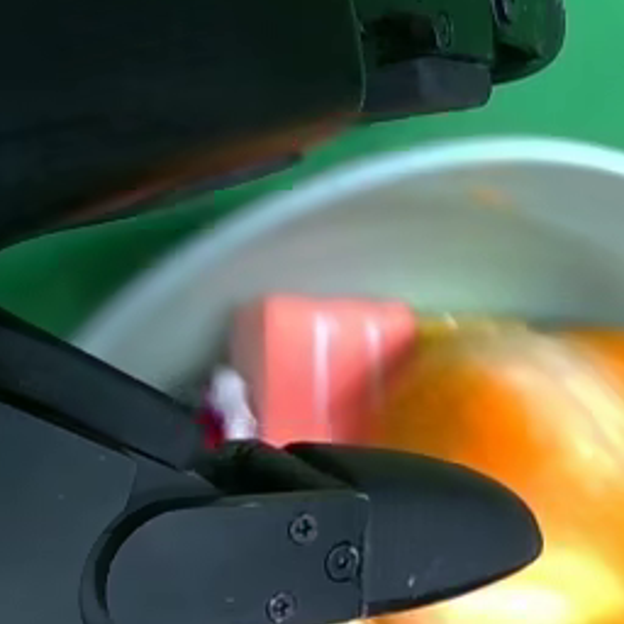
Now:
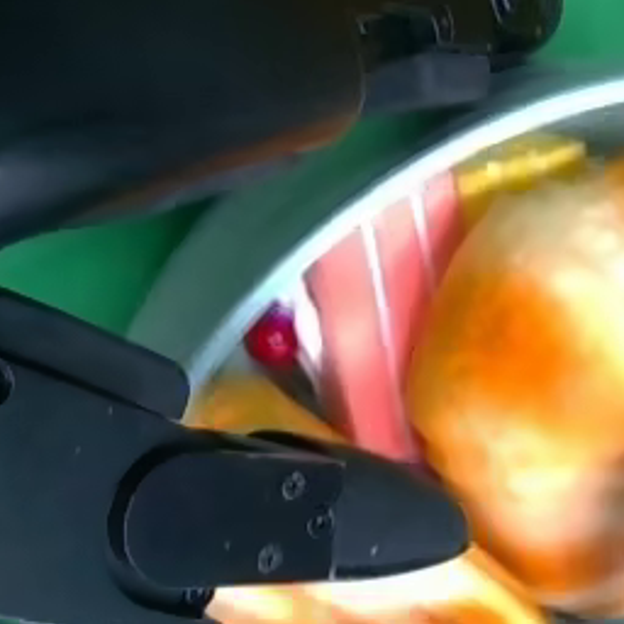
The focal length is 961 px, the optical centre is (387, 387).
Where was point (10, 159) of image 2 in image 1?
on the gripper
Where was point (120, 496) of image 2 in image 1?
on the gripper
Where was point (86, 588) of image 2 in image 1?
on the gripper
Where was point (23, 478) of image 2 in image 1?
on the gripper
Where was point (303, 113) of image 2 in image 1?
on the gripper
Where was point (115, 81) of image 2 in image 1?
on the gripper
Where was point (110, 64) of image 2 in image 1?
on the gripper
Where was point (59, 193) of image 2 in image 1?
on the gripper
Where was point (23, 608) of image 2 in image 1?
on the gripper
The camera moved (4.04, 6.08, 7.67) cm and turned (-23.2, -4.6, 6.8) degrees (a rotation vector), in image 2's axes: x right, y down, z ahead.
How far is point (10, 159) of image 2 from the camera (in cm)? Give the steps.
In image 1: it moves with the camera, so can't triangulate
Depth ~ 7.4 cm
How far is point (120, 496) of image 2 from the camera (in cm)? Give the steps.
In image 1: it moves with the camera, so can't triangulate
Depth ~ 11.1 cm
